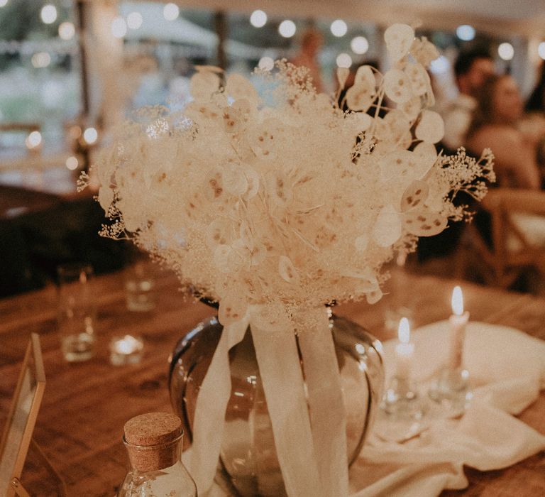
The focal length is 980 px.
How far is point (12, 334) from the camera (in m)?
1.375
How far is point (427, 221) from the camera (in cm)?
85.3
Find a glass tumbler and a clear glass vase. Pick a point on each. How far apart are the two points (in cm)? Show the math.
Glass tumbler: pixel (76, 312), depth ≈ 131.7 cm
Clear glass vase: pixel (252, 402), depth ≈ 92.5 cm
Gap across the image ≈ 25.3 cm
Depth gap = 131.7 − 92.5 = 39.2 cm
Distance = √(gap across the image² + depth gap²) = √(25.3² + 39.2²) = 46.7 cm
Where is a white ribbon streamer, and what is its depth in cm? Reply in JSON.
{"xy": [284, 402], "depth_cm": 91.0}
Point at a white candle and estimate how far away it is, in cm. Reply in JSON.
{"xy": [457, 329], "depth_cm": 115.2}
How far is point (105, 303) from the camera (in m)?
1.531
